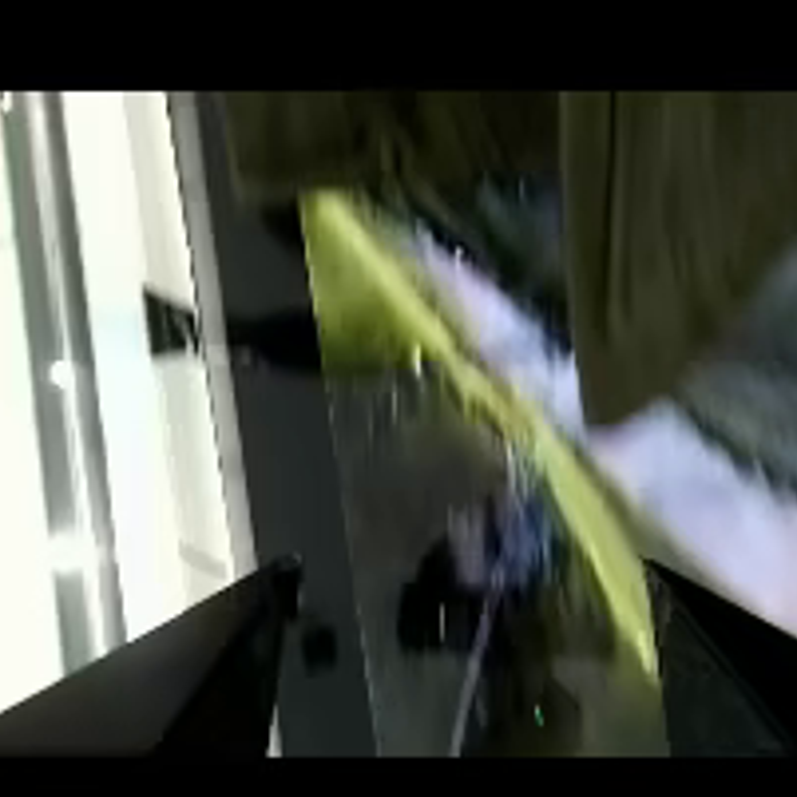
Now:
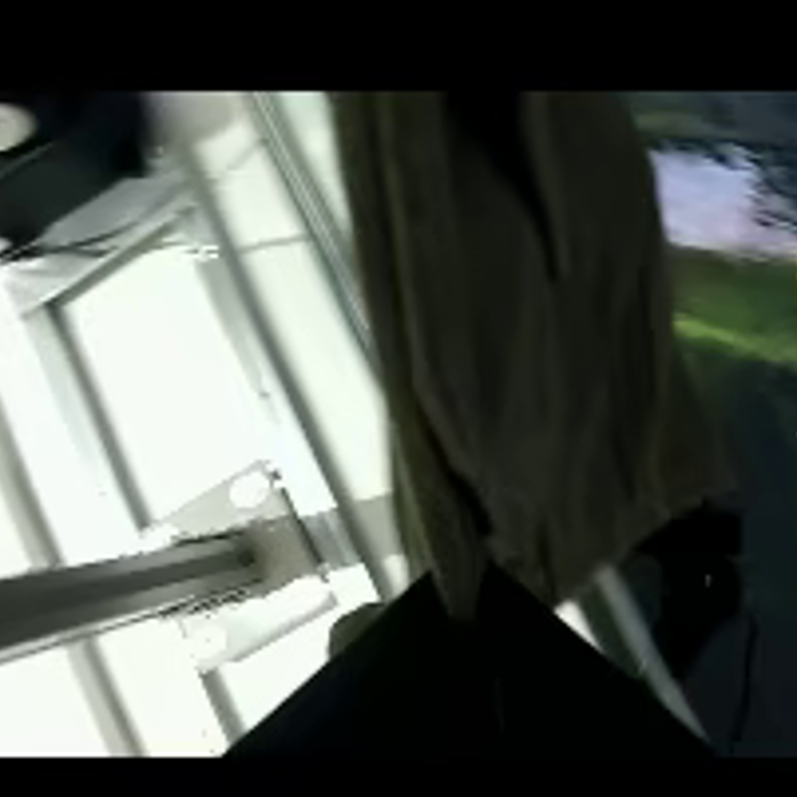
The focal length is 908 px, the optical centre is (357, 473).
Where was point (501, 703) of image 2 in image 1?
on the gripper
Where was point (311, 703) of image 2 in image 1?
on the gripper
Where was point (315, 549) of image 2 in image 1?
out of view
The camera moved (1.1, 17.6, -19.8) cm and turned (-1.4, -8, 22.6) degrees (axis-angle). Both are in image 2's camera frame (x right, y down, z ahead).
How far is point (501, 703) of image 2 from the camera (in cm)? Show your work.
In image 1: it moves with the camera, so can't triangulate
Estimated depth ~ 11.5 cm
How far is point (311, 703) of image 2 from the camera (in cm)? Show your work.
In image 1: it moves with the camera, so can't triangulate
Estimated depth ~ 11.0 cm
